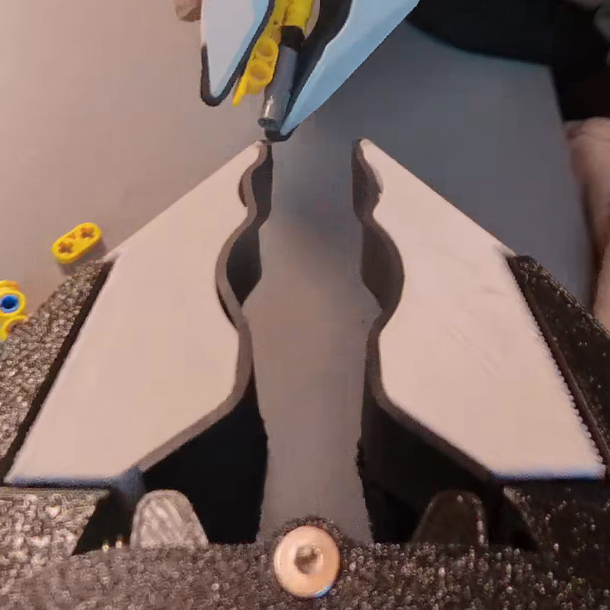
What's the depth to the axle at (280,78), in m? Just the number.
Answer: 0.147
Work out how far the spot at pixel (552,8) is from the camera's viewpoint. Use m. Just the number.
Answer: 0.307
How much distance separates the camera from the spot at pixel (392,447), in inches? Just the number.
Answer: 3.1
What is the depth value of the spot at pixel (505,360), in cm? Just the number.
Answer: 7.9
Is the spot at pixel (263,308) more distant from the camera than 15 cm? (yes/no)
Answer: Yes
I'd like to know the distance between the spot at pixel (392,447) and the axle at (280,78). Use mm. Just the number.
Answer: 108
